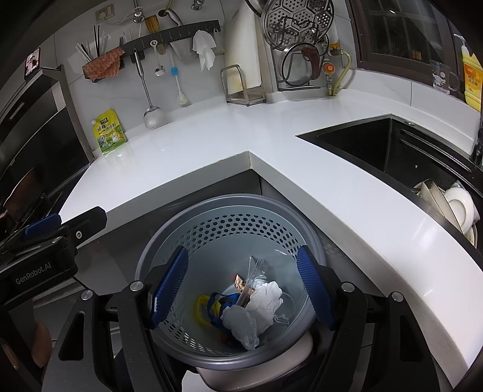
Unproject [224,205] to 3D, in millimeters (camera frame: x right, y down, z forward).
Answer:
(-31, 0, 325)

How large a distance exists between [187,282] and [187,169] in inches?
8.91

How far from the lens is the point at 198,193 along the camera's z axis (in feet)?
1.02

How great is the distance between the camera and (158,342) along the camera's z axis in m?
0.15

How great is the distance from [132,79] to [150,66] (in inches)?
3.53

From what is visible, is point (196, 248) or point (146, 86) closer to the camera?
point (196, 248)

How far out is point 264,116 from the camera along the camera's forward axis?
1.514ft

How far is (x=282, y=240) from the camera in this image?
0.31 meters

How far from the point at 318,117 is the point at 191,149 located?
1.020 ft

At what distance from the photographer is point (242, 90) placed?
1.973 feet

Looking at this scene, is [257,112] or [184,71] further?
[184,71]

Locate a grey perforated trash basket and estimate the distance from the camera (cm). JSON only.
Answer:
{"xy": [187, 223], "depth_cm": 32.1}

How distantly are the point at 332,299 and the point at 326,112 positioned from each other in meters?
0.51

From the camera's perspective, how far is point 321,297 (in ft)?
0.25

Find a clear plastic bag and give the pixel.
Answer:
(241, 327)

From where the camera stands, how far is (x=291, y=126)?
1.193 feet

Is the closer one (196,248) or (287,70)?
(196,248)

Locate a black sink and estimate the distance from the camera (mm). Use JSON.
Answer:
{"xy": [377, 145], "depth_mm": 401}

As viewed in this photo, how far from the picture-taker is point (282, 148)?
0.28 meters

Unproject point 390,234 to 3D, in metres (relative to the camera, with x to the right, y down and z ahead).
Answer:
(0.134, 0.025, 0.128)
